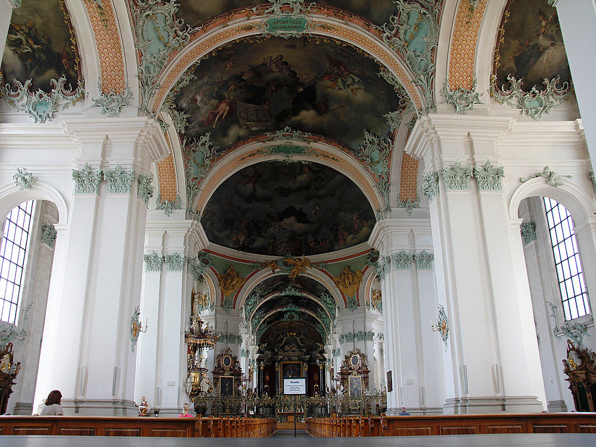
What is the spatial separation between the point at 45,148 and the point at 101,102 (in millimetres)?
1776

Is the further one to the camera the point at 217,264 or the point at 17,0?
the point at 217,264

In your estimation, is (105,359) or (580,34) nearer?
(580,34)

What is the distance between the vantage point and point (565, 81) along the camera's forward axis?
40.3 ft

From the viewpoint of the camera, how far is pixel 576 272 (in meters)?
14.4

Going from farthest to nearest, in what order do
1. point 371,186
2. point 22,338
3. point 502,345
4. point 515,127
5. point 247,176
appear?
point 247,176
point 371,186
point 22,338
point 515,127
point 502,345

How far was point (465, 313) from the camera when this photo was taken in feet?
32.5

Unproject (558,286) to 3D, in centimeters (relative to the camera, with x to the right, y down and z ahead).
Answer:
(774, 187, 1512)

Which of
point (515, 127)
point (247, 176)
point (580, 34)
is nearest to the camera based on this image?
point (580, 34)

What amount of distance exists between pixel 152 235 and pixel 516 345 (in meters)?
11.5

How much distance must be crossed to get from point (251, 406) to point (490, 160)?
25264 millimetres

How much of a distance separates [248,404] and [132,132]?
846 inches

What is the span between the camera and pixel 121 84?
11708 mm

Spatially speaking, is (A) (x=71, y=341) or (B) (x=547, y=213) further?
(B) (x=547, y=213)

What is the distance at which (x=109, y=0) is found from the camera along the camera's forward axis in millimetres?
10864

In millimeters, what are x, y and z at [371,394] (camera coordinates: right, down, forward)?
(3690, 8562, 25559)

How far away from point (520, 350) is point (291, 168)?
16.6 meters

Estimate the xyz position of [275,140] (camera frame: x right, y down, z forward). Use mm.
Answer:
(-887, -3187, 19673)

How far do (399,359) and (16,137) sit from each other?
1207 cm

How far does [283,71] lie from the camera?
16.3m

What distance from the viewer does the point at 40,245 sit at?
16001 millimetres

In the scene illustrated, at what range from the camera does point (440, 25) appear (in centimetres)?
1124

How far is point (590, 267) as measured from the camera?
1111cm
